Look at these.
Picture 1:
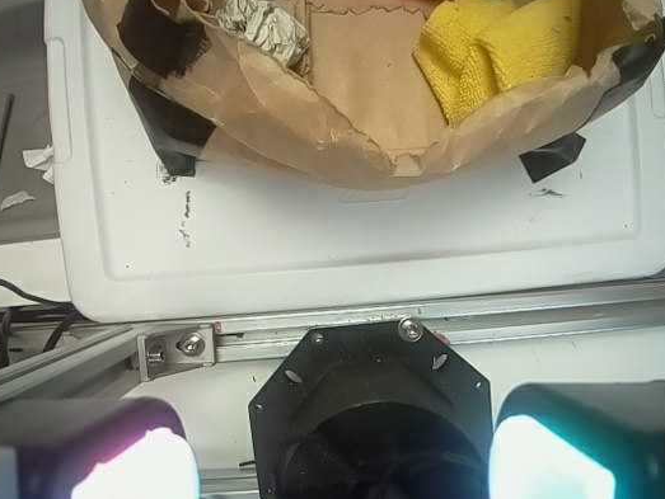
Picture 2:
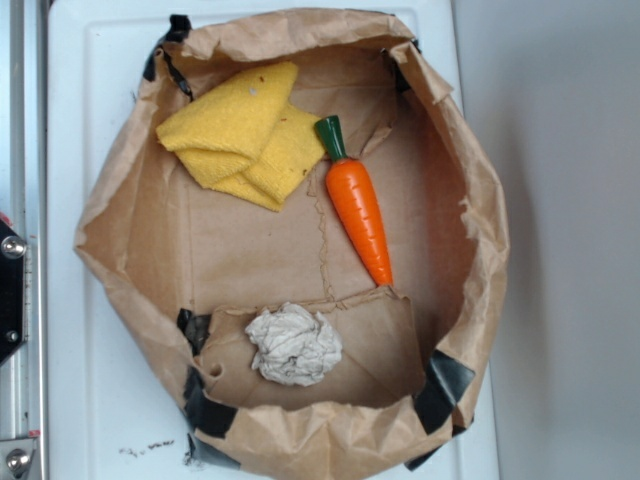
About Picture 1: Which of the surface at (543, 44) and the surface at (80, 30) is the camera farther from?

My answer is the surface at (80, 30).

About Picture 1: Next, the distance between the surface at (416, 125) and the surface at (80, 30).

Best guess: 291 millimetres.

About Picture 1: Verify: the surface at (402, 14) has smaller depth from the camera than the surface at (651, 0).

Nope

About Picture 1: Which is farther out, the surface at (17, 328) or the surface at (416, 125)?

The more distant is the surface at (17, 328).

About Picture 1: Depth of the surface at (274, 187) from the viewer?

Depth: 336 millimetres.

